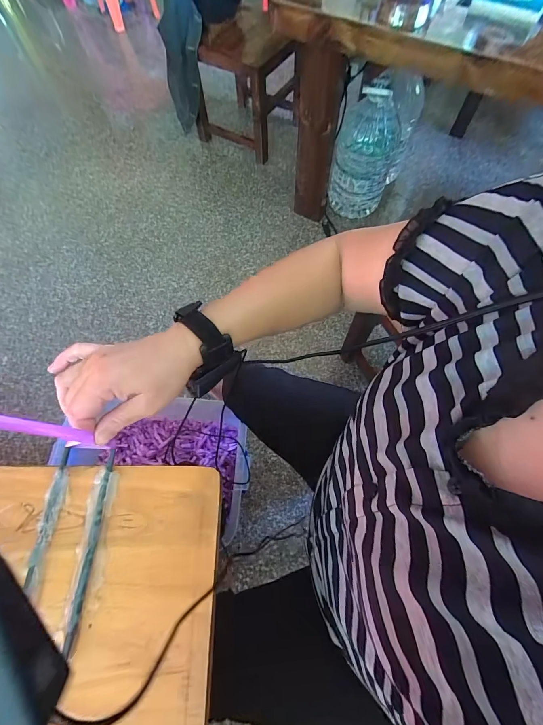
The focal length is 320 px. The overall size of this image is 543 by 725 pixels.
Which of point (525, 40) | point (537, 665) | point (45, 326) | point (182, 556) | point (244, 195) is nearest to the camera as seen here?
point (537, 665)

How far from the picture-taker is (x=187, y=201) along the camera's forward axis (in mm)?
1537

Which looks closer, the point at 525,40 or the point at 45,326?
the point at 525,40

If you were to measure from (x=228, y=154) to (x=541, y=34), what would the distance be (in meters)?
1.331

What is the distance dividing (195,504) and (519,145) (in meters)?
2.375

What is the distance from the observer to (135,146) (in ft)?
5.707

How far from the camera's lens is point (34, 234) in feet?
4.908

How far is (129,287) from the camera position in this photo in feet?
4.359

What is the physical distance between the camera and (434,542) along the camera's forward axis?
0.193 m

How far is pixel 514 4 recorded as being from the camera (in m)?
0.760

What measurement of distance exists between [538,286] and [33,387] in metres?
1.423

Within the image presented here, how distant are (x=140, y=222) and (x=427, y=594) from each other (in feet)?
5.516

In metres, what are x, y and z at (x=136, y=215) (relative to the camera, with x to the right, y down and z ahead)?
(-0.640, -0.700, 1.500)

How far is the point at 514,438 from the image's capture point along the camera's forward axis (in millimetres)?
192

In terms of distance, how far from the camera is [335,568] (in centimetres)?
31.9

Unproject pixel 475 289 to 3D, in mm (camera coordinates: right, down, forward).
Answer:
(155, -56, 240)

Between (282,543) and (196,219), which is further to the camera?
(196,219)

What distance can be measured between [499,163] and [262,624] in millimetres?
2276

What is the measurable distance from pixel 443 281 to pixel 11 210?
82.18 inches

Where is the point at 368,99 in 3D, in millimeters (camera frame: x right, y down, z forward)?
(354, -955, 1149)

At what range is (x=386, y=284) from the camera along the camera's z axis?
0.983 ft

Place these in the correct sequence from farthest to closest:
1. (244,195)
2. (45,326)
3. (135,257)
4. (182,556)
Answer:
(244,195)
(135,257)
(45,326)
(182,556)

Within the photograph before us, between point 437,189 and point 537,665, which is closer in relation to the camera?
point 537,665
